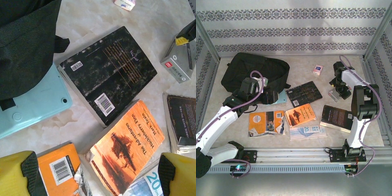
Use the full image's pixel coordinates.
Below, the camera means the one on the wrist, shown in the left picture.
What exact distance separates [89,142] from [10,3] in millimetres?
235

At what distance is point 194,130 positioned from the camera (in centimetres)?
42.3

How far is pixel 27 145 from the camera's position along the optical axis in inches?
10.10

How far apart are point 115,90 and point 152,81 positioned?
0.433 ft

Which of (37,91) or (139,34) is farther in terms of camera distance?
(139,34)

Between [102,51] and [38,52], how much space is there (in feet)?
0.554

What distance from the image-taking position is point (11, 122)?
0.750ft

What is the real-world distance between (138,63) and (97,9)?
0.167 m

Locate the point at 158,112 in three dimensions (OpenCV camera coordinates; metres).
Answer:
(0.147, 0.036, 0.404)

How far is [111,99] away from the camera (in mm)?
334

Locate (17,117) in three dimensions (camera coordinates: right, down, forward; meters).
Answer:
(-0.114, 0.027, 0.232)

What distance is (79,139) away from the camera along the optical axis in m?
0.296

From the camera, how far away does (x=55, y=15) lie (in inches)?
8.53

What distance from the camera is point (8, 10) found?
0.178 meters

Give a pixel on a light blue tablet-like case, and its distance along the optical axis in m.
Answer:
(24, 107), 0.242 m

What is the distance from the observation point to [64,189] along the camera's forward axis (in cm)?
25.4

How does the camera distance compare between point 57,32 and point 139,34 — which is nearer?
point 57,32

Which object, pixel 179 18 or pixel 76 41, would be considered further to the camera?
pixel 179 18
